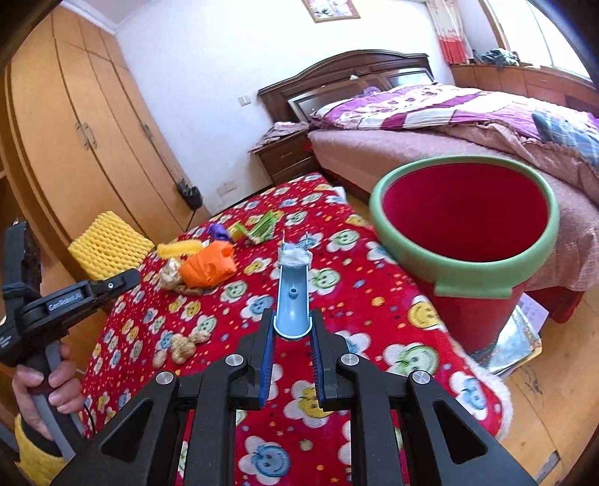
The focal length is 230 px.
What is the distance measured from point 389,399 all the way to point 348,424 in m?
0.080

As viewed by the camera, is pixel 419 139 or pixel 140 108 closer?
pixel 419 139

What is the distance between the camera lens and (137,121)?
3.696 ft

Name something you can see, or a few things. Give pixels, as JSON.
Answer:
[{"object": "wardrobe", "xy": [75, 123]}]

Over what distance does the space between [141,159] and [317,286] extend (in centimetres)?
137.9

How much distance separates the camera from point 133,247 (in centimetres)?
19.7

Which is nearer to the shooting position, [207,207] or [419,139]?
[419,139]

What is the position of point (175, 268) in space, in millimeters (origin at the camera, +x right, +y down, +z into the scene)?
(-183, 20, 323)

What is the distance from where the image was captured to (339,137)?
123.5 centimetres

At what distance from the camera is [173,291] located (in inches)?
13.90

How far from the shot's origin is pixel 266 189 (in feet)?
6.781

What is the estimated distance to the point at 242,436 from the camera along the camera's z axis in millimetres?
130

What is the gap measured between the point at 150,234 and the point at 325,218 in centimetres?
92.3

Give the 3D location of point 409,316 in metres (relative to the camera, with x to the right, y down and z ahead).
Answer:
(0.086, 0.046, 0.155)

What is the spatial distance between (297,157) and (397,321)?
1.741 m

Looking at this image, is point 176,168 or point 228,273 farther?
point 176,168

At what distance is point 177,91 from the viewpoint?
142.6cm

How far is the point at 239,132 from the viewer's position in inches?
69.88
